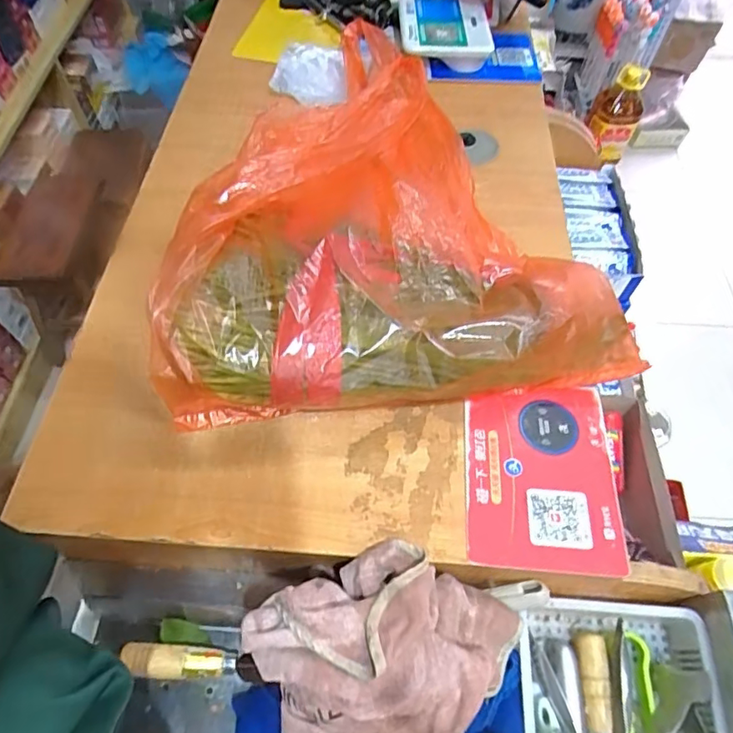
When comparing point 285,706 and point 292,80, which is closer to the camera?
point 285,706

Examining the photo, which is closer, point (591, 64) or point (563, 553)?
point (563, 553)

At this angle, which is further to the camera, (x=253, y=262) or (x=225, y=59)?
(x=225, y=59)

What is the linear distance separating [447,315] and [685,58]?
2313mm

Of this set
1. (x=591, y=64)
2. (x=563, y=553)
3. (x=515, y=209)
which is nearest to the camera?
(x=563, y=553)

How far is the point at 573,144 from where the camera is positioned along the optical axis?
0.741 meters

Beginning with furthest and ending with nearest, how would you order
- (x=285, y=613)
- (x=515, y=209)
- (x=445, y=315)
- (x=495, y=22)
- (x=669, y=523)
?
(x=495, y=22) > (x=515, y=209) > (x=669, y=523) > (x=445, y=315) > (x=285, y=613)

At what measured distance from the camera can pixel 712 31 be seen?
2.011 meters

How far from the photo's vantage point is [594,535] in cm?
40.5

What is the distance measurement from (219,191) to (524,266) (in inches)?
10.90

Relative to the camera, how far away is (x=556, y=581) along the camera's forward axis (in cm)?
44.5

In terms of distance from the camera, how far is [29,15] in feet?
4.596

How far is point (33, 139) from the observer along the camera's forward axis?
4.764 ft

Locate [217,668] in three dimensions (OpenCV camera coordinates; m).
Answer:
(-0.126, 0.254, 0.446)

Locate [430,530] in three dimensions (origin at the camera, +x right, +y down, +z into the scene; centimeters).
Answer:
(4.9, 12.6, 40.6)

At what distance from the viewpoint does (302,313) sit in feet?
1.293

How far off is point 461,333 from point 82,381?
1.101ft

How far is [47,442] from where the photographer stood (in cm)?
44.1

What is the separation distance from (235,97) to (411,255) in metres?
0.410

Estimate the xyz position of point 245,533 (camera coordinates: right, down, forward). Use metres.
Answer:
(-0.092, 0.127, 0.404)

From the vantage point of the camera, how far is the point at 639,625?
46.7 cm

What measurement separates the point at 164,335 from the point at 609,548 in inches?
14.44
